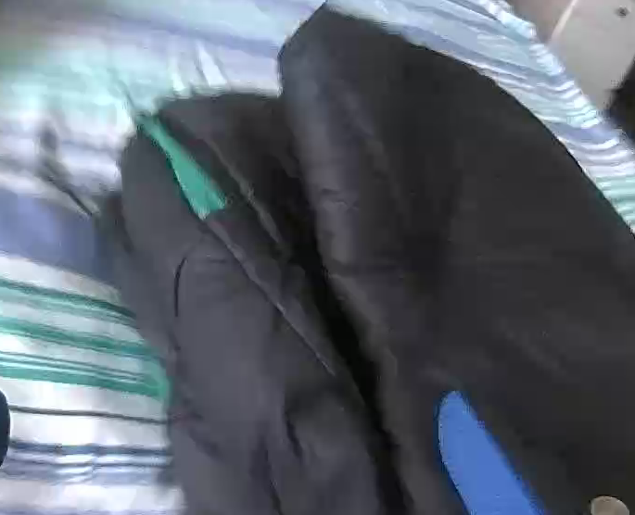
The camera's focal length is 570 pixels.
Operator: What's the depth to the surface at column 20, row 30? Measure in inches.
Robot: In camera coordinates, the surface at column 20, row 30 has a depth of 15.9 inches.
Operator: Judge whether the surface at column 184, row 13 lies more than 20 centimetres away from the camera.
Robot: Yes.
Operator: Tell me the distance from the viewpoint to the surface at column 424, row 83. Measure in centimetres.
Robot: The estimated depth of the surface at column 424, row 83 from the camera is 25.8 centimetres.
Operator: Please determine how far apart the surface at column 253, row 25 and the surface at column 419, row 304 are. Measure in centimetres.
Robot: The actual distance between the surface at column 253, row 25 and the surface at column 419, row 304 is close to 49.3 centimetres.
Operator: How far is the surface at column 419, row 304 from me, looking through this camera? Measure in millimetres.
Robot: In camera coordinates, the surface at column 419, row 304 has a depth of 196 millimetres.
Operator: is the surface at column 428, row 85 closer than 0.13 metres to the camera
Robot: No.
